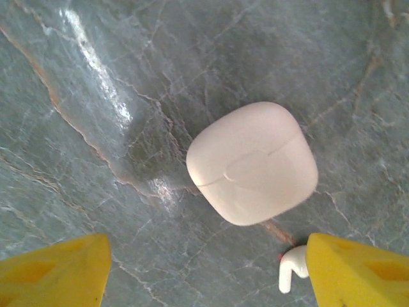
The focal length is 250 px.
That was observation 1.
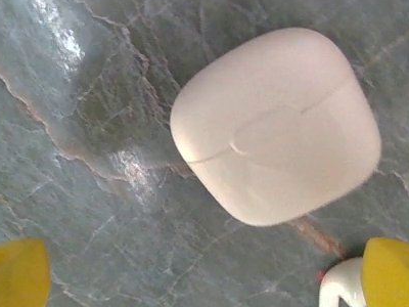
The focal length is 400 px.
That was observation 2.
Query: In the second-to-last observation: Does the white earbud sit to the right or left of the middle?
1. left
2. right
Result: 2
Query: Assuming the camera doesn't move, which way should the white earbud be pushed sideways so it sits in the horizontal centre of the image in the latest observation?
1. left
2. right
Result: 1
